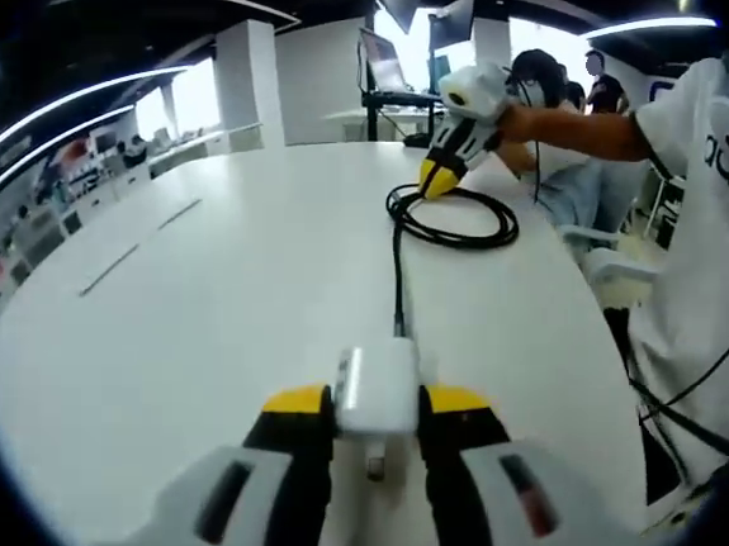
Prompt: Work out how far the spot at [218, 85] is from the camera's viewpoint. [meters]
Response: 3.129 m

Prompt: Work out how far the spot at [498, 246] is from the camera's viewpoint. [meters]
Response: 0.239 m

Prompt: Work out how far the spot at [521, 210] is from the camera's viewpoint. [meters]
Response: 0.306 m

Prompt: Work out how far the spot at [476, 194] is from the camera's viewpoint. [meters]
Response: 0.333 m

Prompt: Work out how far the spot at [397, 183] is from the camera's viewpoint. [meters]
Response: 0.399 m

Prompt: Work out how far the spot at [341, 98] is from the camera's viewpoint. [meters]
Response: 3.892 m

